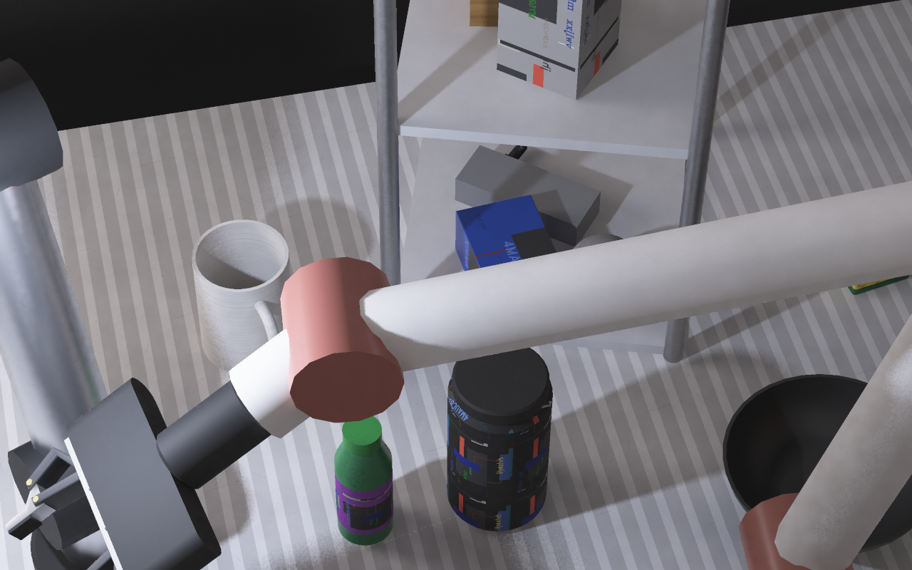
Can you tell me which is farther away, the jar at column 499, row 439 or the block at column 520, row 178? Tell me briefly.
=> Probably the block.
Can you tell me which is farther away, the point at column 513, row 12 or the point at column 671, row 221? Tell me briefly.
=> Probably the point at column 671, row 221.
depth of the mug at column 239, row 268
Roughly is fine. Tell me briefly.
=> 1.9 meters.
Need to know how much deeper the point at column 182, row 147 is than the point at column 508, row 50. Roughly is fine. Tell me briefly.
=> Close to 0.3 meters.
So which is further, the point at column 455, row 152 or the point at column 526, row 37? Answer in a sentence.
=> That's the point at column 455, row 152.
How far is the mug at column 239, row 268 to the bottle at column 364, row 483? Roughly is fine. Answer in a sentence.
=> It's about 0.3 meters.
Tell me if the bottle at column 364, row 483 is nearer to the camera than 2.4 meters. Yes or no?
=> Yes
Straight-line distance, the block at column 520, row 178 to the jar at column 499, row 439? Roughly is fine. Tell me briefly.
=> Best guess: 0.4 meters.
